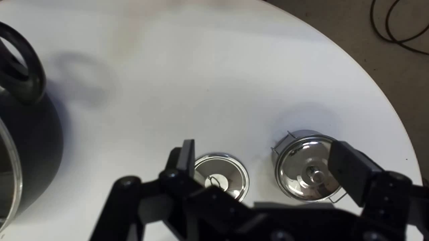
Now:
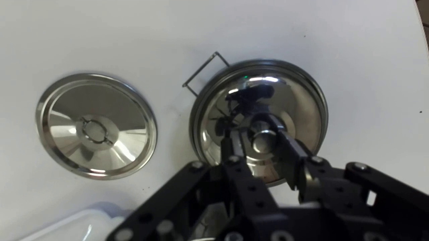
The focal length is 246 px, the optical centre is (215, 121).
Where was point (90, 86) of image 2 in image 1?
[214, 159]
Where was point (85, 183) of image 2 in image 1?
hidden
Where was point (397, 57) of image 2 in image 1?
[385, 131]
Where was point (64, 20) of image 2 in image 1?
[203, 129]
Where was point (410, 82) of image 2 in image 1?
[396, 143]
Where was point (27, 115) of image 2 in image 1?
hidden
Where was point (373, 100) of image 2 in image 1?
[375, 155]
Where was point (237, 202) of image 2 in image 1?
on the gripper
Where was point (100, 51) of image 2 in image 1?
[220, 141]
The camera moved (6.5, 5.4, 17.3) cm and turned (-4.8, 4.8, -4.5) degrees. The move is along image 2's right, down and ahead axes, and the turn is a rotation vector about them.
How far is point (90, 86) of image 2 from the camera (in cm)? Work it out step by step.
In image 1: (214, 159)
Lens distortion: small
Corrected for the turn = (214, 159) rotated by (4.8, -4.8, 4.5) degrees = (191, 137)
Disparity in x = 191 - 90 = 101 px
Pixels from centre = 191 - 215 = -24 px
Depth = (focal length × move right - pixels from centre × move ahead) / disparity = (246 × 6.5 - (-24) × 17.3) / 101 = (1599 - (-415.2)) / 101 = 2014.2 / 101 = 19.9 cm
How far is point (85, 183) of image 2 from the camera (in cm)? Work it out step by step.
In image 1: hidden, so can't triangulate
Estimated depth ≈ 23.7 cm
